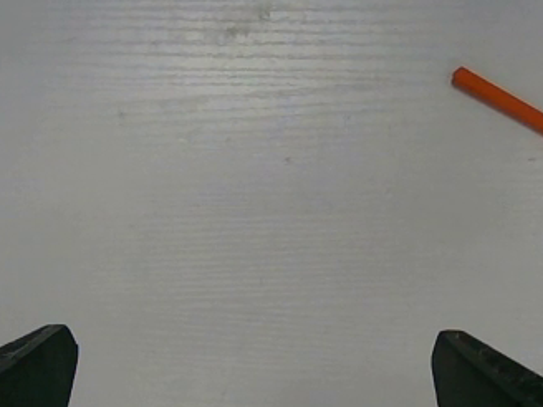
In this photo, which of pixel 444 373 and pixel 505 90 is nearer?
pixel 444 373

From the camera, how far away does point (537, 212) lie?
26.9cm

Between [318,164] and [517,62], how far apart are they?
0.301ft

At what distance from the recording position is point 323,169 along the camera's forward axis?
27.9 cm

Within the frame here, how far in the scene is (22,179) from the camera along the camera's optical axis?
11.49 inches

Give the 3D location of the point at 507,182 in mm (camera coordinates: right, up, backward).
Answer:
(98, 8, -271)

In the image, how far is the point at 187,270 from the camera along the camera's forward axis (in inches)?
11.14

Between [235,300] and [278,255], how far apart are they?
2.7cm

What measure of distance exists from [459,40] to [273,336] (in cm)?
14.7

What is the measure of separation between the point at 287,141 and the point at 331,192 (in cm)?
2.9

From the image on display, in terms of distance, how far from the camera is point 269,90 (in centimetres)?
28.2

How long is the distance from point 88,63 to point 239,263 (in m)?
0.11

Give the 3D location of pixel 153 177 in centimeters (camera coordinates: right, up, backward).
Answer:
(-5.2, 1.1, -28.6)

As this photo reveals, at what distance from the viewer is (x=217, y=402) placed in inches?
11.01

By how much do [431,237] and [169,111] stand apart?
125 millimetres

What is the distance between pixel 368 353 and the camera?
27.4 centimetres

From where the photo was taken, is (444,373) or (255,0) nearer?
(444,373)

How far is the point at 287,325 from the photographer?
0.912 ft

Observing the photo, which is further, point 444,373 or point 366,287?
point 366,287

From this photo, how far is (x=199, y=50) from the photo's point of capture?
286mm

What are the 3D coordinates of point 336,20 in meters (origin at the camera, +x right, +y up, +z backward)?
(0.028, 0.076, -0.280)
